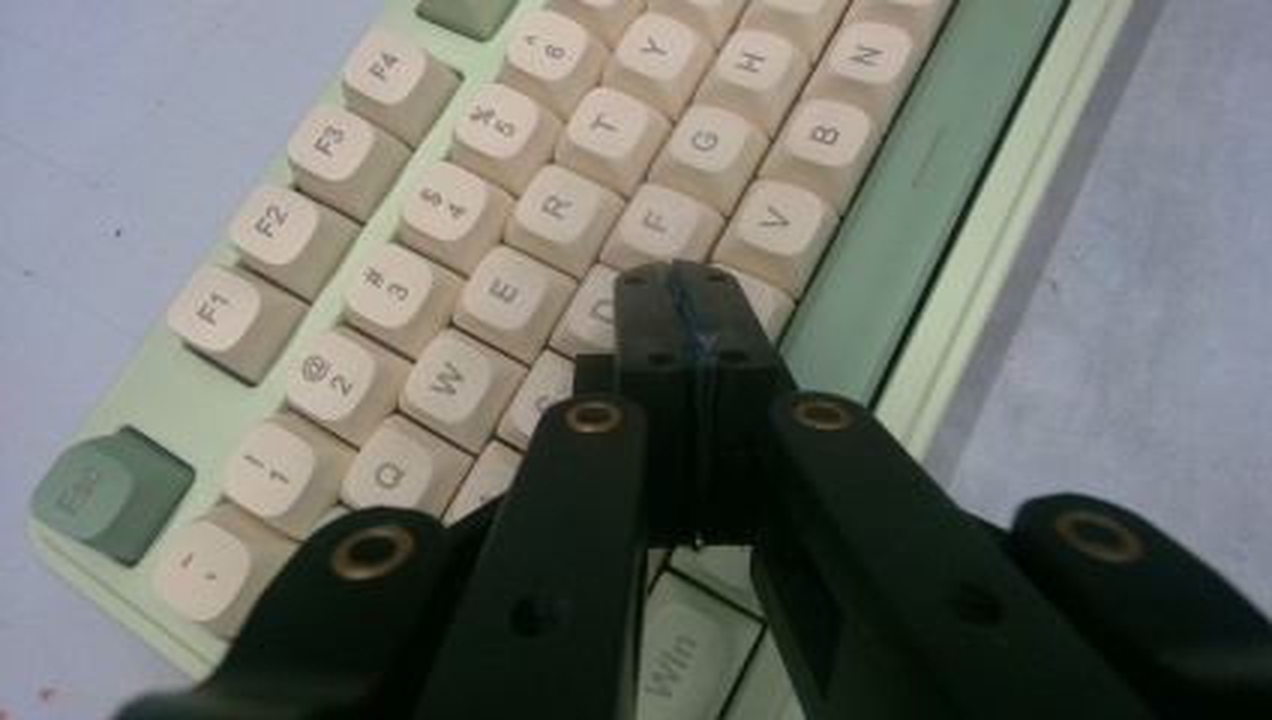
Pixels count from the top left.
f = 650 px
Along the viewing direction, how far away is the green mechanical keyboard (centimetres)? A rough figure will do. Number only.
12

